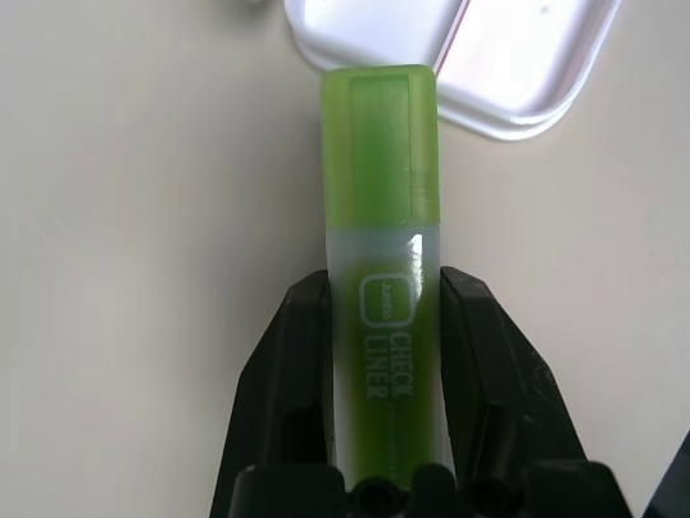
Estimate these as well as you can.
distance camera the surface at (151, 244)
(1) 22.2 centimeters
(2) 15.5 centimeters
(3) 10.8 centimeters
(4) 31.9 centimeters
2
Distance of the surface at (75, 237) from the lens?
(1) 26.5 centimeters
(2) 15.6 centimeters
2
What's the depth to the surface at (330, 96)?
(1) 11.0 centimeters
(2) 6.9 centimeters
1
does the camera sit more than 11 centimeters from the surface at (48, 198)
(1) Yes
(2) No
1
